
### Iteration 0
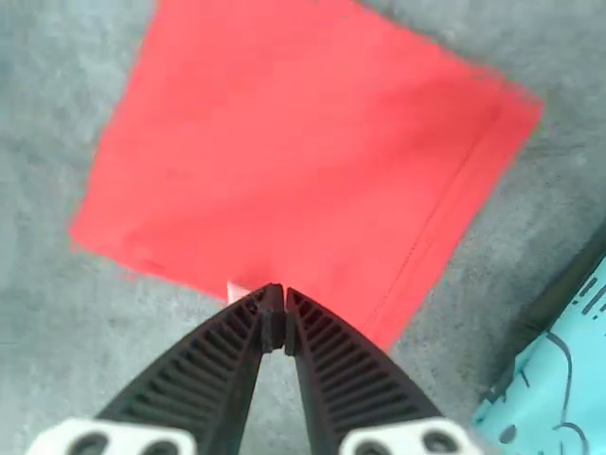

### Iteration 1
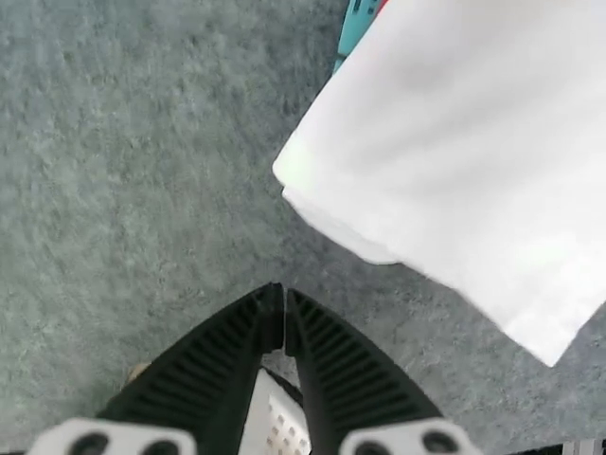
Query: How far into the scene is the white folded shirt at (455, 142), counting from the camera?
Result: 167 mm or so.
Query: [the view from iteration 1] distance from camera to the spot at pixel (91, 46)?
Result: The camera is 202 mm from the spot at pixel (91, 46).
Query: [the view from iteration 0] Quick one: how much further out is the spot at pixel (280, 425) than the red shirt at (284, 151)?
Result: 48 mm more distance.
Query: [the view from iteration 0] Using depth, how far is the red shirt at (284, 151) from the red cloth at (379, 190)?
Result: They're about 53 mm apart.
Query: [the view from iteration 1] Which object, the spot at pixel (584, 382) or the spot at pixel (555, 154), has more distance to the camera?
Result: The spot at pixel (584, 382) is farther.
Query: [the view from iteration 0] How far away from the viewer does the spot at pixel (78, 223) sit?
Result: Roughly 230 mm from the viewpoint.
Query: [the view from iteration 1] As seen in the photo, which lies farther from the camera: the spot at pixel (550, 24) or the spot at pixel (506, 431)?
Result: The spot at pixel (506, 431).
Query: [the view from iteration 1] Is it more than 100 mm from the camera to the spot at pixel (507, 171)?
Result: yes
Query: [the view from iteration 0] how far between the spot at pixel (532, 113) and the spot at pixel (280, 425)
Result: 228 mm
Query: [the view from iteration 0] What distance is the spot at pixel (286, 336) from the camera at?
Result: Somewhere near 123 mm.
